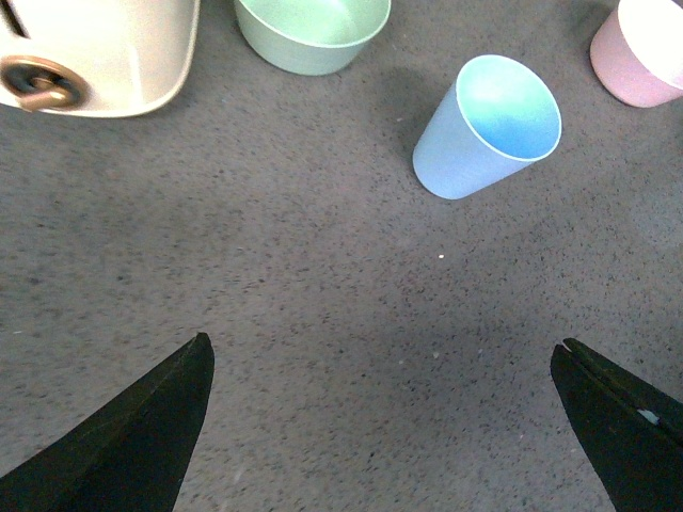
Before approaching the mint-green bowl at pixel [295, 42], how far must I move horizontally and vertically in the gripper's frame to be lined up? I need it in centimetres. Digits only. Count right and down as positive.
(-3.9, -5.6)
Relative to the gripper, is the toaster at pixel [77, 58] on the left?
Yes.
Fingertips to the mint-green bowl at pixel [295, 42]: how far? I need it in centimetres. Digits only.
24.4
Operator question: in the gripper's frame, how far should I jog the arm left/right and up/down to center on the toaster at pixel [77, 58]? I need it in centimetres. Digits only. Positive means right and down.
(-13.6, -5.3)
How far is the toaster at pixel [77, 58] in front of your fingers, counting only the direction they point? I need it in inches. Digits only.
5.9
